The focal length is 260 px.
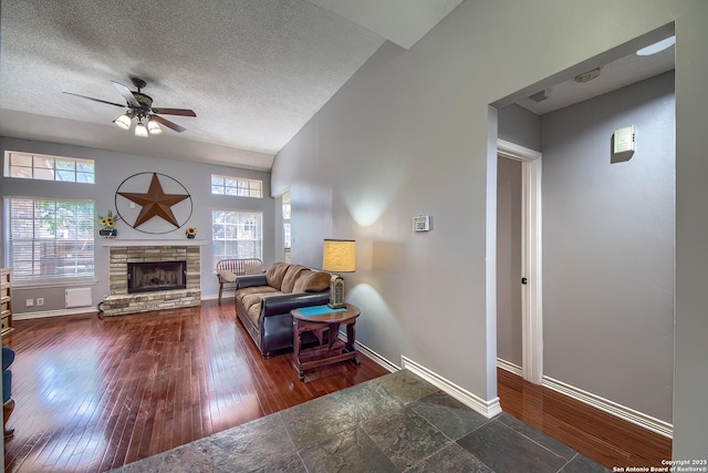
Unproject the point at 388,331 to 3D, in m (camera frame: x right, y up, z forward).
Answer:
(0.35, -0.96, 2.66)

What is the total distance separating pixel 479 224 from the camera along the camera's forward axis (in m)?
1.79

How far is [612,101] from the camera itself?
2.12 m

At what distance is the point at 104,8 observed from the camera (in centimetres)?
216

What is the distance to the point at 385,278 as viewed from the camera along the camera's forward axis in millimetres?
2711

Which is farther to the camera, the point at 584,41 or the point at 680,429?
the point at 584,41

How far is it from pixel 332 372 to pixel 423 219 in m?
1.76

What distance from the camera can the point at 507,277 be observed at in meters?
2.72

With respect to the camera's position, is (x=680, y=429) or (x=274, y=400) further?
(x=274, y=400)

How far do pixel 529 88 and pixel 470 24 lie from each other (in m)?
0.70

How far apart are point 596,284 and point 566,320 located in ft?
1.33

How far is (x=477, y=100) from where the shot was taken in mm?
1804

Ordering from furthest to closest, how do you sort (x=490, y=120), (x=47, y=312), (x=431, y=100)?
(x=47, y=312) > (x=431, y=100) > (x=490, y=120)

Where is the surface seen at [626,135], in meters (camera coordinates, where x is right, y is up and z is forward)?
(2.09, 0.77, 2.02)

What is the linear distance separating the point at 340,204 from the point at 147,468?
110 inches

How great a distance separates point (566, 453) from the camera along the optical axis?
1.45 metres

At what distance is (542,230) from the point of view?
251 centimetres

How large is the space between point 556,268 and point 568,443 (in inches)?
53.3

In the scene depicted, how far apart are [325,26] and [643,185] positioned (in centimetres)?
290

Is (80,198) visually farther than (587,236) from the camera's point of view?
Yes

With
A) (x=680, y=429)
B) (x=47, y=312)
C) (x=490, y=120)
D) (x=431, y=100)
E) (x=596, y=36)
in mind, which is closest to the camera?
(x=680, y=429)

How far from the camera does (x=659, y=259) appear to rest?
1.89 meters

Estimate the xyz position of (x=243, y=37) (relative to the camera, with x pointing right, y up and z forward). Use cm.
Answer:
(-105, 190, 251)
